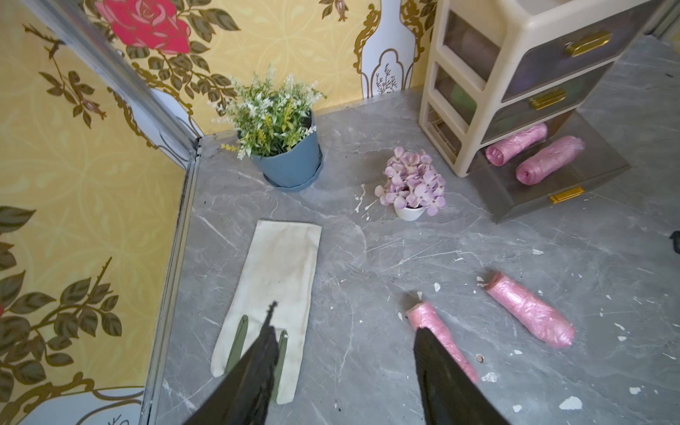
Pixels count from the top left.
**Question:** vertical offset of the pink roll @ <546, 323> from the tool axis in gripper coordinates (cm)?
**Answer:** Down by 17.6 centimeters.

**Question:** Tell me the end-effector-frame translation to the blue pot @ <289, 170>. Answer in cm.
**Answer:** Left by 9.2 centimeters, then down by 4.8 centimeters, then forward by 33.6 centimeters.

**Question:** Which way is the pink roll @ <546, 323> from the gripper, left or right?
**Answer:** Right.

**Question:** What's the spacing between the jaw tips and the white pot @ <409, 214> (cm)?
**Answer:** 32.8 centimeters.

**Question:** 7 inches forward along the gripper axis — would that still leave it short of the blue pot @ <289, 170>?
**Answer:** Yes.

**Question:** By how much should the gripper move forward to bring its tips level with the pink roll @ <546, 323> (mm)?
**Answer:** 145 millimeters.

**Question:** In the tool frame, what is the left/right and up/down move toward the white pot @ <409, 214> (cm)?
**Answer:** Right by 11.4 centimeters, then down by 10.5 centimeters.

